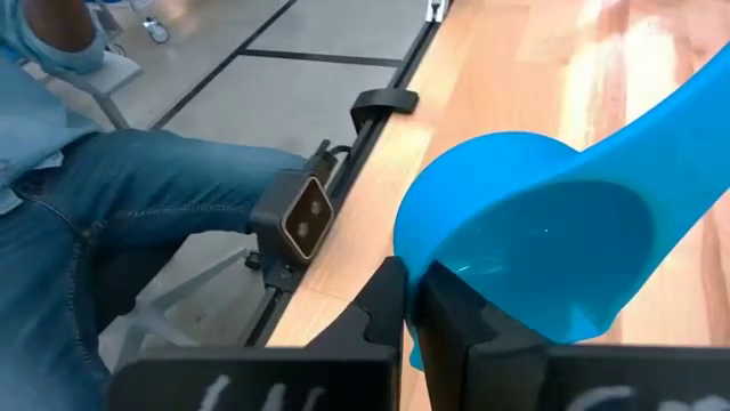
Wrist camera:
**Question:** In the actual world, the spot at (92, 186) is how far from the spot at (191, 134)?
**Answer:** 132.2 cm

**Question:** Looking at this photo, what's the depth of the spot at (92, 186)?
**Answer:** 59.9 cm

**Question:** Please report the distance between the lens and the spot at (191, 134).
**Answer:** 181.0 cm

